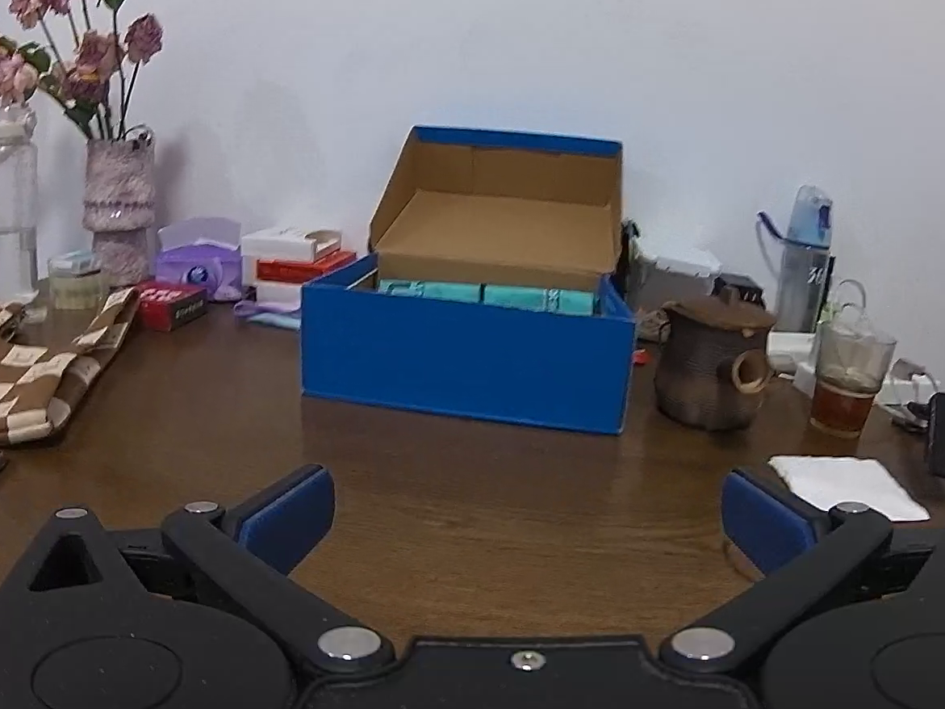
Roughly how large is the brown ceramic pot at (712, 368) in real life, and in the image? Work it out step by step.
Real size ≈ 13.1 cm
Opposite edges: (706, 430), (721, 293)
Size in pixels = sqrt((721 - 706)^2 + (430 - 293)^2) = 138 px
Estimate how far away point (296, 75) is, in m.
0.820
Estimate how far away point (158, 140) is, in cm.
85.2
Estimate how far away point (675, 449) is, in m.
0.492
